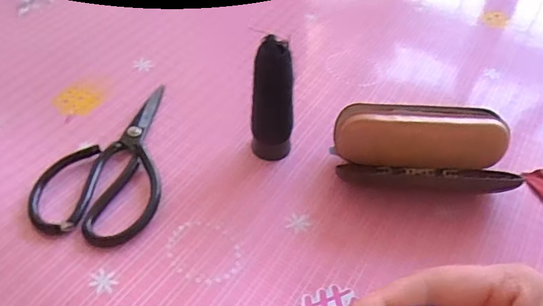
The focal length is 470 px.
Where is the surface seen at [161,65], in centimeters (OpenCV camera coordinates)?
(-12.7, -10.1, 54.0)

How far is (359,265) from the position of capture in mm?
385

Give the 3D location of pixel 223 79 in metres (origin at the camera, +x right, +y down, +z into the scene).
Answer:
(-0.054, -0.083, 0.531)

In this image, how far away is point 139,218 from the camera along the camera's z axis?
1.323ft

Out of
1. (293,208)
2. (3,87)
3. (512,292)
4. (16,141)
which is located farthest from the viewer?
(3,87)

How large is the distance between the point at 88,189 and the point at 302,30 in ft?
1.086

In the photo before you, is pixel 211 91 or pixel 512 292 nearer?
pixel 512 292

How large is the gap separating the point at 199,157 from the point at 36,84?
0.210m

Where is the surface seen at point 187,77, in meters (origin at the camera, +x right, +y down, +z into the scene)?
(-0.095, -0.085, 0.531)

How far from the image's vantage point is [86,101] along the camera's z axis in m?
0.497

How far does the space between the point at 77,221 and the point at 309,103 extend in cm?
25.5

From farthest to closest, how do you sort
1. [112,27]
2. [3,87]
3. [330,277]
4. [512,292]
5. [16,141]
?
[112,27] → [3,87] → [16,141] → [330,277] → [512,292]

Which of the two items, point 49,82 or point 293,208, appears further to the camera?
point 49,82

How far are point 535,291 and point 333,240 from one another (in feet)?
0.760

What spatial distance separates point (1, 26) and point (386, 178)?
497 millimetres

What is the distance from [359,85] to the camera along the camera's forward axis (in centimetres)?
52.6

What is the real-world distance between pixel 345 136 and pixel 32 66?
36.2 cm

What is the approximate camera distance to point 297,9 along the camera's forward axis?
2.020 feet

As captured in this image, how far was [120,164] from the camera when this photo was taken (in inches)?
17.14

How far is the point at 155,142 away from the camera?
0.463 metres

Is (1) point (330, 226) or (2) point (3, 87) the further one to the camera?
(2) point (3, 87)

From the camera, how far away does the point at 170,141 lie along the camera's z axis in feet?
1.530

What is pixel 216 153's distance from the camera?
0.458 metres
